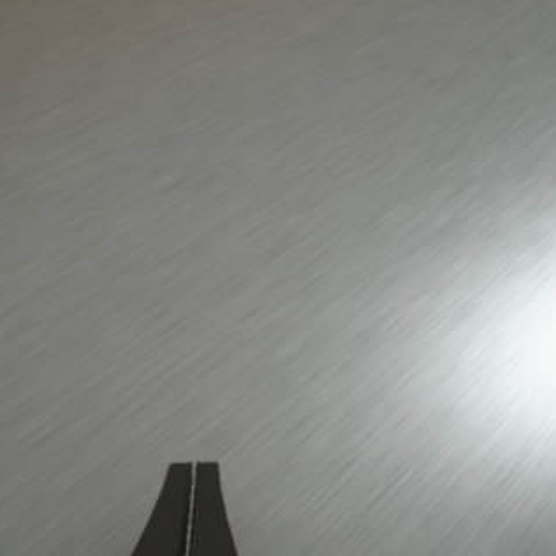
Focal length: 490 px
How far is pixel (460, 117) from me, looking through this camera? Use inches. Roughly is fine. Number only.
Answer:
16
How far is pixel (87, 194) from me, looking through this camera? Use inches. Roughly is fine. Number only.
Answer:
12
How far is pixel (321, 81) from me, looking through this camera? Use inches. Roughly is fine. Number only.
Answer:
15
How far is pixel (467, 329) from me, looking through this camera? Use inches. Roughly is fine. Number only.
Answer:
12
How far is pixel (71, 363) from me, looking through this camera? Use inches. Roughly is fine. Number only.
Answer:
10
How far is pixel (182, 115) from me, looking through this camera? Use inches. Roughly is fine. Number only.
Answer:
14
